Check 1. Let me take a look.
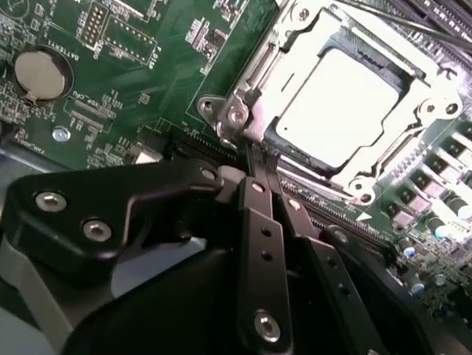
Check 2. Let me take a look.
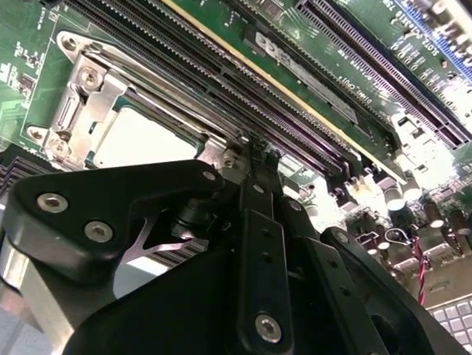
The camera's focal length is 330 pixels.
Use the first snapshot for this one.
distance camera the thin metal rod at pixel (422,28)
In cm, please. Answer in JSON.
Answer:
{"result_cm": 12.9}
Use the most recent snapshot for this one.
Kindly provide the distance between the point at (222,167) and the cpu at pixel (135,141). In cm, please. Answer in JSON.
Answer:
{"result_cm": 4.2}
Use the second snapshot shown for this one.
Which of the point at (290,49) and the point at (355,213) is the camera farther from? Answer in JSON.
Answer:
{"result": "point at (355,213)"}
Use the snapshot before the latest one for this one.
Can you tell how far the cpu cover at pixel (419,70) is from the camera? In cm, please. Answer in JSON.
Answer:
{"result_cm": 14.0}
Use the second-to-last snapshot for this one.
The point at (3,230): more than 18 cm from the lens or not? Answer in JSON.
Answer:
{"result": false}
